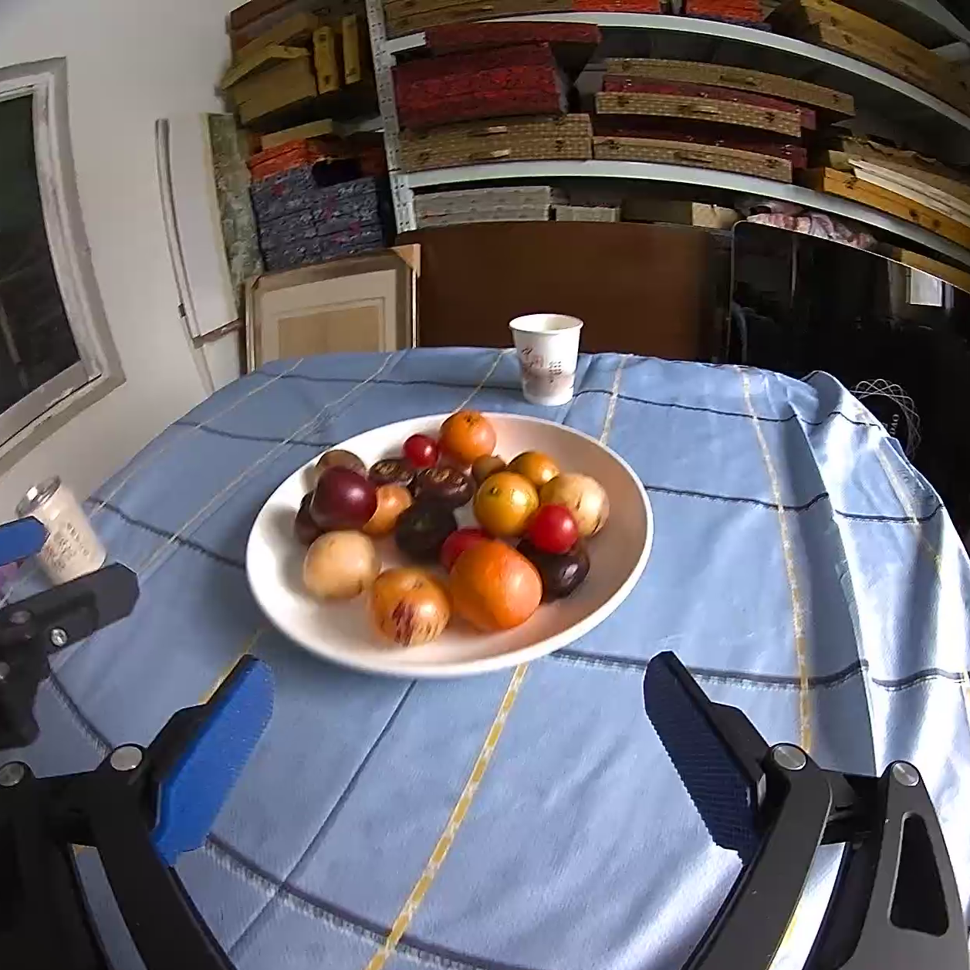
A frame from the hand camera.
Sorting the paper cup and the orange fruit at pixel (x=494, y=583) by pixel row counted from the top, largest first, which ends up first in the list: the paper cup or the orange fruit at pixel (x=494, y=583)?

the orange fruit

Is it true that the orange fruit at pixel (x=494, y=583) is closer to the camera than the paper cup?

yes

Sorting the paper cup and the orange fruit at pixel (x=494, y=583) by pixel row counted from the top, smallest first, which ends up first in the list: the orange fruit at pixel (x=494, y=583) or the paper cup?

the paper cup

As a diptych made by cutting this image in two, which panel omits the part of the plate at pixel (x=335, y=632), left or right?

right

